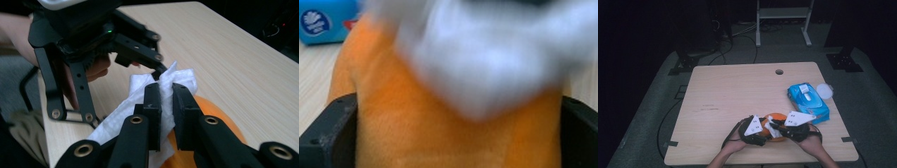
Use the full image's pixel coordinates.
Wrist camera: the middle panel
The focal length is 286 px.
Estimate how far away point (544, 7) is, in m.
0.061
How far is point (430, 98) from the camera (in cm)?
7.0
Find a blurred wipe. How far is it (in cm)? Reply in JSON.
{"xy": [492, 58], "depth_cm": 5.8}
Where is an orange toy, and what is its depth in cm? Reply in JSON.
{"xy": [446, 164], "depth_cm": 7.0}
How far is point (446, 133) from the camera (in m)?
0.070
